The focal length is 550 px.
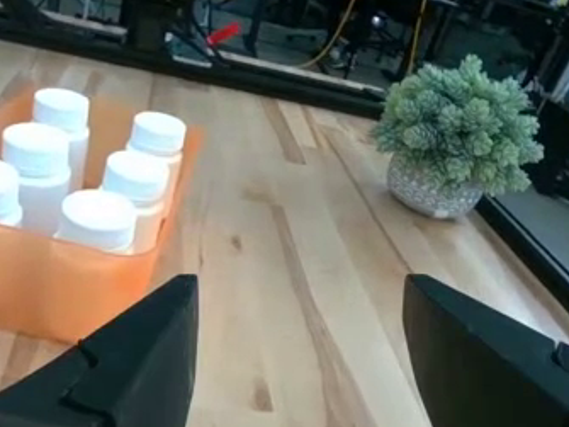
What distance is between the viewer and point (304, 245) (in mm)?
437

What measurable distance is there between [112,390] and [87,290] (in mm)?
204

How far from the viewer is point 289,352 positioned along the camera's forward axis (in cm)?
32.6

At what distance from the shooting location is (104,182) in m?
0.30

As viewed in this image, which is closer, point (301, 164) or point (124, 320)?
point (124, 320)

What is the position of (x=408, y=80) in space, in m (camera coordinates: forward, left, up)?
(0.516, -0.114, 0.122)

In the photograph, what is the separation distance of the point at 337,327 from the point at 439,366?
27.4cm

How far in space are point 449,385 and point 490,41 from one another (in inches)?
149.30

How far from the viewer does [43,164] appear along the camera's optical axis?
301mm

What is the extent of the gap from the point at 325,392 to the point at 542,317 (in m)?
0.23

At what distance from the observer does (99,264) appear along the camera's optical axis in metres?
0.25

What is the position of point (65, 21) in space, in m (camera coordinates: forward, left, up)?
(0.698, 0.283, 0.247)

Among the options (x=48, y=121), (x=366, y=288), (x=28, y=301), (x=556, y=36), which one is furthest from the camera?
(x=556, y=36)

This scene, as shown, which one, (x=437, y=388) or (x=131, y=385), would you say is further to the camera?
(x=437, y=388)

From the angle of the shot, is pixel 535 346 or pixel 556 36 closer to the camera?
pixel 535 346

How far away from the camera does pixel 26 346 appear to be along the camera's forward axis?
10.69 inches

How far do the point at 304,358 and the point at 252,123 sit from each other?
14.54 inches

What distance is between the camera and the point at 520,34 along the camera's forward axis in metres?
3.41

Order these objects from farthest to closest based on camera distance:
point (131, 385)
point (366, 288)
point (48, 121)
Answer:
point (366, 288), point (48, 121), point (131, 385)

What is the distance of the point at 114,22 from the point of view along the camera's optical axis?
0.73 metres

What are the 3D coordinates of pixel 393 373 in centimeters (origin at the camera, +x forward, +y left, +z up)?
(33.7, -6.6, -9.7)

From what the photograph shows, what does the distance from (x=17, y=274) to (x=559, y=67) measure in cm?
366.3

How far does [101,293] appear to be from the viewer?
256 millimetres
